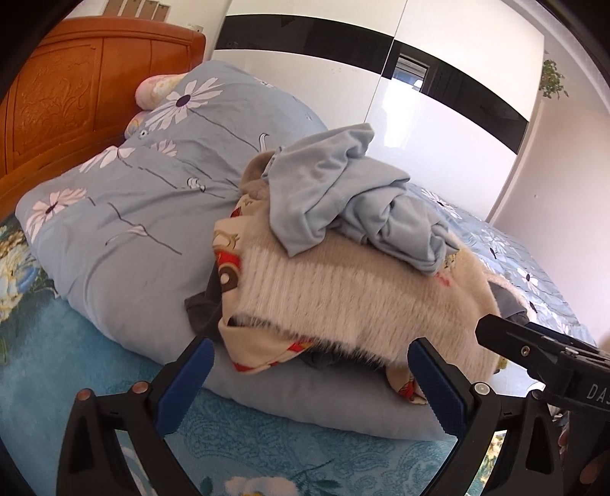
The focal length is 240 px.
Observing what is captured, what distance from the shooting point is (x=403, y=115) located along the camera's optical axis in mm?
1070

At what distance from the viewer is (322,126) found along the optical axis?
2.724ft

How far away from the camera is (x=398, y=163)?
4.109ft

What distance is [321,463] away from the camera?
0.16 metres

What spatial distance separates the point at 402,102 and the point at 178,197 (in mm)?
1304

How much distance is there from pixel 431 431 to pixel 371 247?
0.18 m

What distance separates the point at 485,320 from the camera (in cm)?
8.4

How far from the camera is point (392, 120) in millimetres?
1103

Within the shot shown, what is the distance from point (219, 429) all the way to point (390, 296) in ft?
0.61

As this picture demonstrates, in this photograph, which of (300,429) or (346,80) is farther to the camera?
(346,80)

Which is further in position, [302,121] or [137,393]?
[302,121]

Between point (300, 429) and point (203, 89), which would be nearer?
point (300, 429)

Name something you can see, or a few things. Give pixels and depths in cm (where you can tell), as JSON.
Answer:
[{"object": "fuzzy cream sweater", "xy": [366, 298], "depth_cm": 14.8}, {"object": "teal floral bedsheet", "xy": [248, 450], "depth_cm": 15.5}, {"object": "carved wooden headboard", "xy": [57, 95]}, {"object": "folded blue daisy-print duvet", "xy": [126, 214], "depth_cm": 28.1}, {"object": "cartoon-print cloth", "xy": [229, 260], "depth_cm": 15.6}, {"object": "dark grey garment", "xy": [204, 305], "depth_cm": 18.3}]

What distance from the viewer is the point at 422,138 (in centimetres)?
112.0

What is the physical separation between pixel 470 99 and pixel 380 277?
4370mm

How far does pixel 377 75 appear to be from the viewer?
955 millimetres

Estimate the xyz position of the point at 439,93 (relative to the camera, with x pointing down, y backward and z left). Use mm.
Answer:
(-2766, -2532, -2084)

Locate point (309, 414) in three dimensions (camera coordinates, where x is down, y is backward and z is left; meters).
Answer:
(0.124, -0.169, -0.001)
